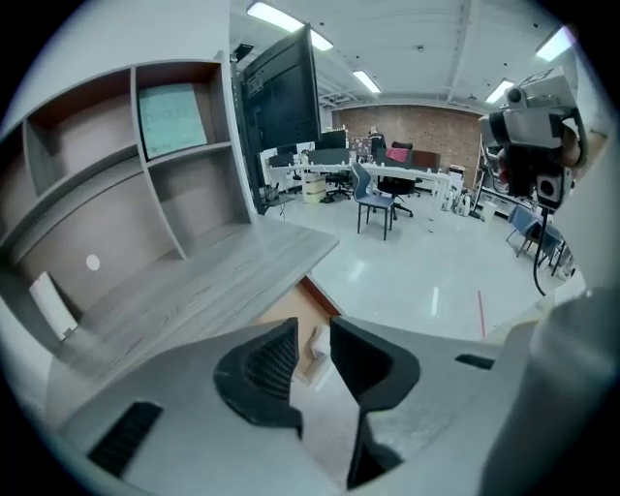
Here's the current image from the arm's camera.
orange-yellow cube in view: no
pixel (x=384, y=157) ↔ the drawer at (x=288, y=311) distance: 2.004 m
pixel (x=315, y=144) camera depth: 2.075 m
